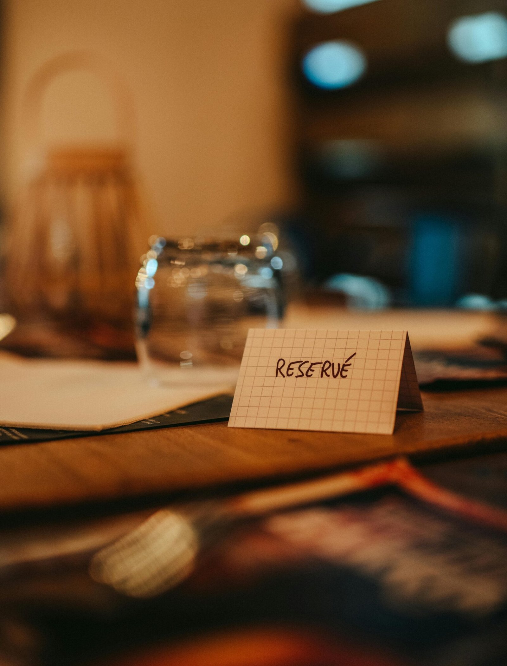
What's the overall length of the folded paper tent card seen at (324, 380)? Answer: 7 cm
